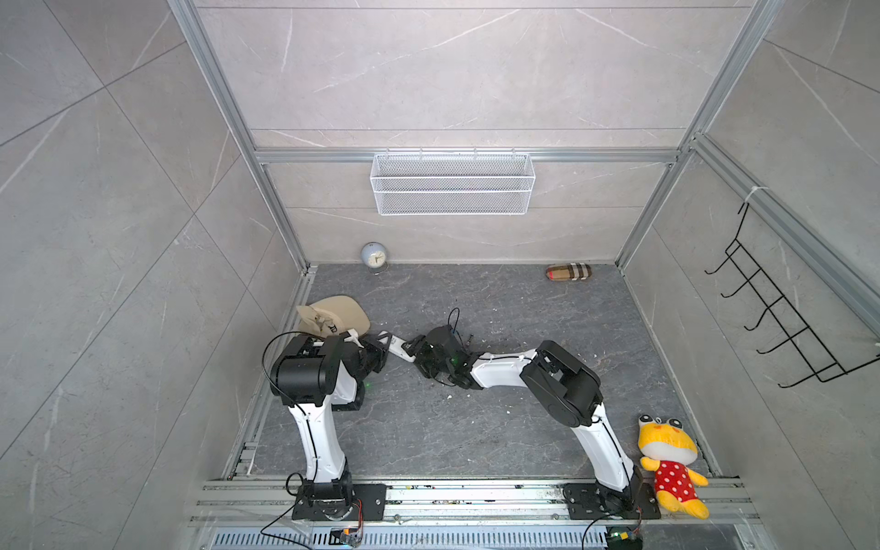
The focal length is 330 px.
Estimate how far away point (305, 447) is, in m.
0.604
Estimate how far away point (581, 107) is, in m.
0.852
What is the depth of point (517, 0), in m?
0.690
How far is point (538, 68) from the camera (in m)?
0.783
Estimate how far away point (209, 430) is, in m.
0.791
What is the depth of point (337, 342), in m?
0.613
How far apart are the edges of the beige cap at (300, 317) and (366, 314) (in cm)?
19.5
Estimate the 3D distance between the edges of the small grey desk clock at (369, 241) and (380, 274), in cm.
12.5
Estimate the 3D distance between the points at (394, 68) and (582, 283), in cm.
87.1
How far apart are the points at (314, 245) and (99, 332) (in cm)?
70.9
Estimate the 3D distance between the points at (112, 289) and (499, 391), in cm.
83.9
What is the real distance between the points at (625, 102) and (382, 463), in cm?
108.5
